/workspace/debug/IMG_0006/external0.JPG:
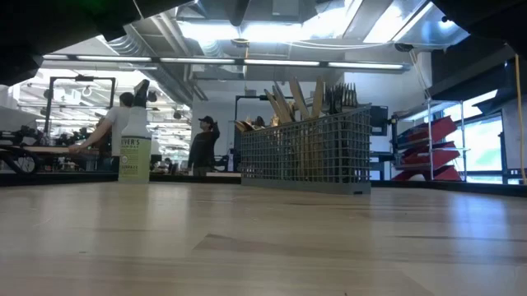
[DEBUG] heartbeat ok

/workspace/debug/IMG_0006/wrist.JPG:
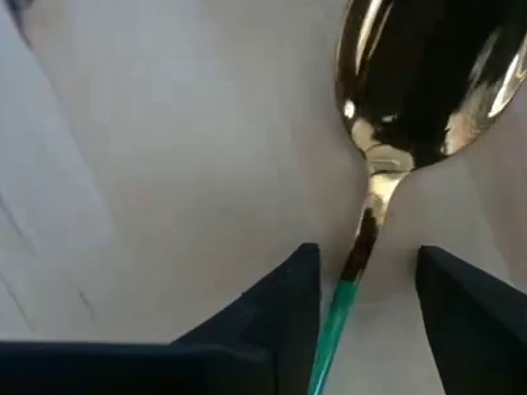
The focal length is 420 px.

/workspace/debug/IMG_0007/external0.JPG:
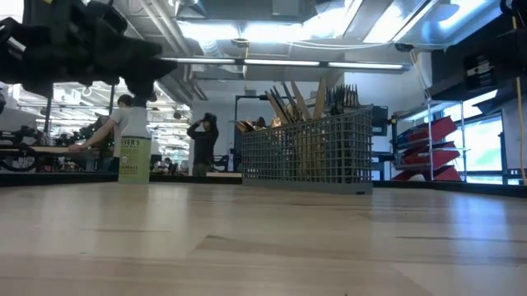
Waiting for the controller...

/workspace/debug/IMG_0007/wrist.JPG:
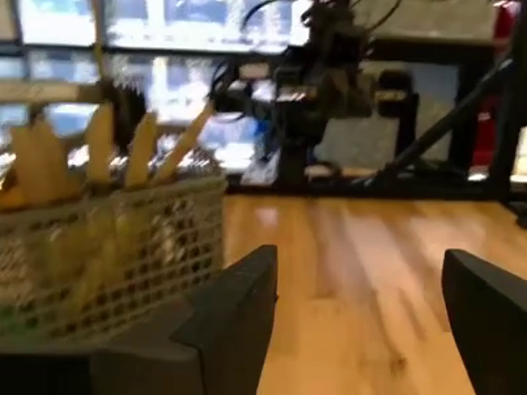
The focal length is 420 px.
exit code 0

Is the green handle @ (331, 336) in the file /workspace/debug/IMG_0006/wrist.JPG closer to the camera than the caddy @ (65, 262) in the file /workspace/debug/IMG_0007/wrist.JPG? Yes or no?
Yes
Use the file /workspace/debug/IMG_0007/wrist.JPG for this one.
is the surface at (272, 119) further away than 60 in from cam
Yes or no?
No
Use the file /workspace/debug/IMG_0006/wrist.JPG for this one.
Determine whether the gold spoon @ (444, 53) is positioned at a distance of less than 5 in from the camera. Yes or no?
Yes
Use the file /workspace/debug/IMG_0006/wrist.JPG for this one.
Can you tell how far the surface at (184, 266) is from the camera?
4.4 in
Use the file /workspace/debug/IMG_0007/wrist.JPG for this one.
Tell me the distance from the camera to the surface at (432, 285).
16.8 in
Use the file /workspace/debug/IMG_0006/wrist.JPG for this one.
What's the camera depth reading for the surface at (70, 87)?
4.3 in
